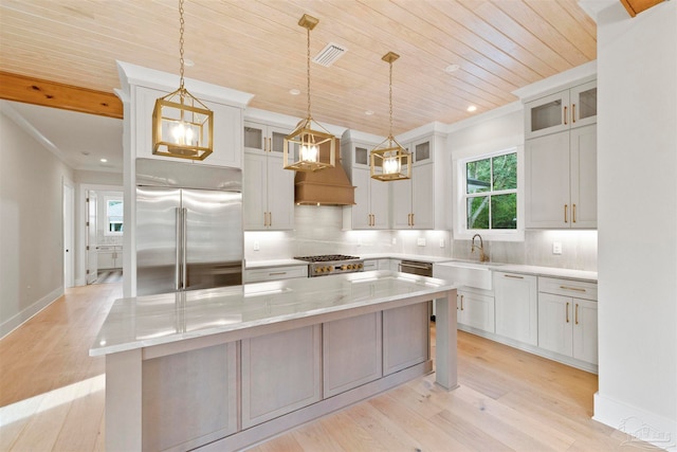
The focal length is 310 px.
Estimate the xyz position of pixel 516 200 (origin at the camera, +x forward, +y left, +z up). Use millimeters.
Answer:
(3971, -2290, 326)

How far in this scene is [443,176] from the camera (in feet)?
15.6

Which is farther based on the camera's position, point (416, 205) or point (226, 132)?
point (416, 205)

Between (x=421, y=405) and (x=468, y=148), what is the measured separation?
350 cm

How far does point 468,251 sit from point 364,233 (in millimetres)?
1742

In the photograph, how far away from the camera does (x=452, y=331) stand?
2592 mm

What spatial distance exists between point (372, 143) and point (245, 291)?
371 cm

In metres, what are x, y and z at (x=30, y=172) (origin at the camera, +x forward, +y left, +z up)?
(4.81, 4.80, 0.84)

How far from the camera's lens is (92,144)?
5566 mm

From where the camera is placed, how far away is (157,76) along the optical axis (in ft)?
9.91

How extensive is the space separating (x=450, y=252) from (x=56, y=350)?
201 inches

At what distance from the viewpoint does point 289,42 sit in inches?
101

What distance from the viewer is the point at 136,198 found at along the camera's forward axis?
2.98m

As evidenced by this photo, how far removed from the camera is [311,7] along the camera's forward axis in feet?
7.06

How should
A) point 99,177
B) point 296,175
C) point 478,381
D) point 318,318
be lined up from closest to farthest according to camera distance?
point 318,318
point 478,381
point 296,175
point 99,177

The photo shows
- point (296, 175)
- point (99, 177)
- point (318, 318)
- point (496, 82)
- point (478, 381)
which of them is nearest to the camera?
point (318, 318)

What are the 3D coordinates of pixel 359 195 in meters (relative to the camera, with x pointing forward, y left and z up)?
(5.02, -0.34, 0.50)

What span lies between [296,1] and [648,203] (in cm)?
264

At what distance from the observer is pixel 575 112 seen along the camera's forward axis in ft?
10.3

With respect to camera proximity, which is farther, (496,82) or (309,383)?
(496,82)

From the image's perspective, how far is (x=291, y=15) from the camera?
2.23m

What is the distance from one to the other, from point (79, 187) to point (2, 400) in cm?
651

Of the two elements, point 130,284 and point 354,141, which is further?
point 354,141
